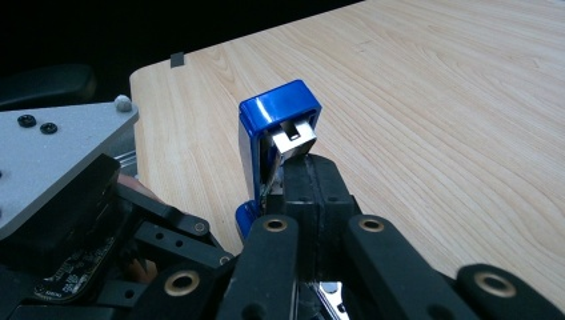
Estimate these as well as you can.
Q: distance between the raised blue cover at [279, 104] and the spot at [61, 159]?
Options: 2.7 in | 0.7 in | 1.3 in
2.7 in
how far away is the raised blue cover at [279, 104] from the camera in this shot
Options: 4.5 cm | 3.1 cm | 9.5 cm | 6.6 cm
9.5 cm
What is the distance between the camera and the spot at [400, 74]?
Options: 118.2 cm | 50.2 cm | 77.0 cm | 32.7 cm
32.7 cm
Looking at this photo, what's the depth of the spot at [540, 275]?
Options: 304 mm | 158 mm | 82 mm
158 mm
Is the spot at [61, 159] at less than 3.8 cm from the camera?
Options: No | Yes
No
